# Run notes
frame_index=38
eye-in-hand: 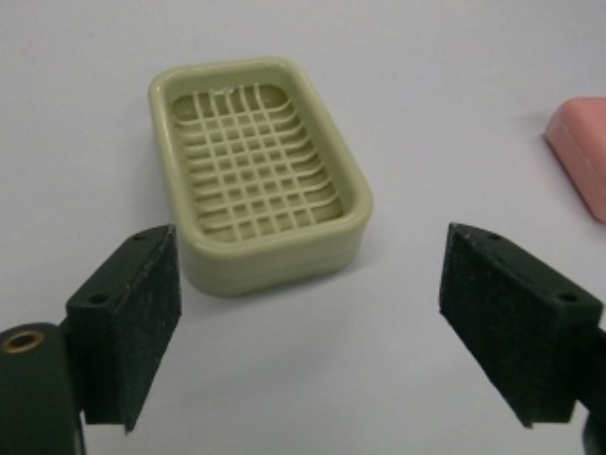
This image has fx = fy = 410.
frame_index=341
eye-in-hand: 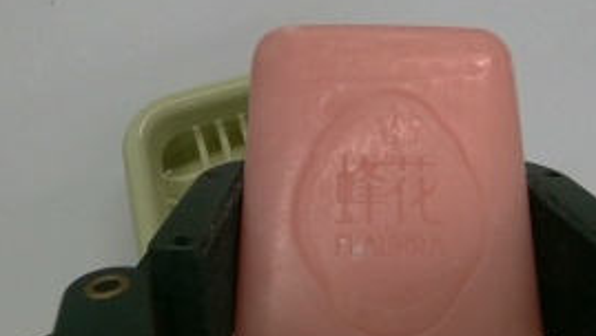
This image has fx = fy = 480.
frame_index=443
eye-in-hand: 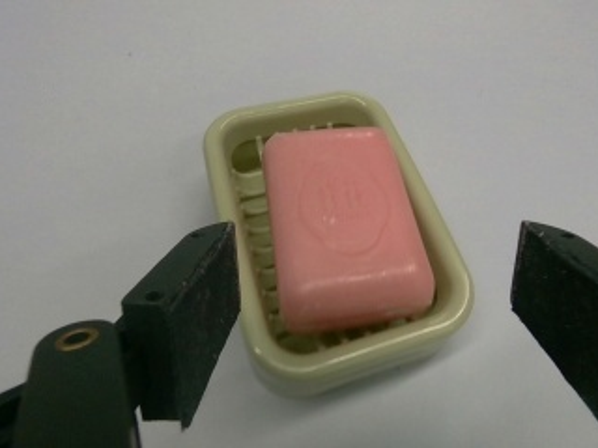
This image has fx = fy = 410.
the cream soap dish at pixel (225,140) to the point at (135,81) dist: 9.7 centimetres
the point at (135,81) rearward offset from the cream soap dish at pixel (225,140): 6.0 centimetres
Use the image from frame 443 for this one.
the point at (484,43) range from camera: 26.1 centimetres
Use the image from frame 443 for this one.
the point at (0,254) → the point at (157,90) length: 11.4 centimetres
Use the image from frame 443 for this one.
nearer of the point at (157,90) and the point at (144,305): the point at (144,305)
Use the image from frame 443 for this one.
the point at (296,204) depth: 14.9 centimetres
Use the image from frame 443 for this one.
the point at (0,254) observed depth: 18.7 centimetres
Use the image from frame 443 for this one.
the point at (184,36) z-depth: 26.2 centimetres
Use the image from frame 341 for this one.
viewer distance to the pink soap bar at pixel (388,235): 7.7 centimetres
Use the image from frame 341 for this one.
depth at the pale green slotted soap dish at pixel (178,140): 18.1 centimetres
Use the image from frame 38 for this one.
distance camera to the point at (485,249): 9.1 centimetres
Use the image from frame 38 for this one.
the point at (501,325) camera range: 8.5 centimetres
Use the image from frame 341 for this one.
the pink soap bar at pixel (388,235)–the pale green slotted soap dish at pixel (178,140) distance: 12.1 centimetres
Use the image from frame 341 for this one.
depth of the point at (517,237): 7.8 centimetres
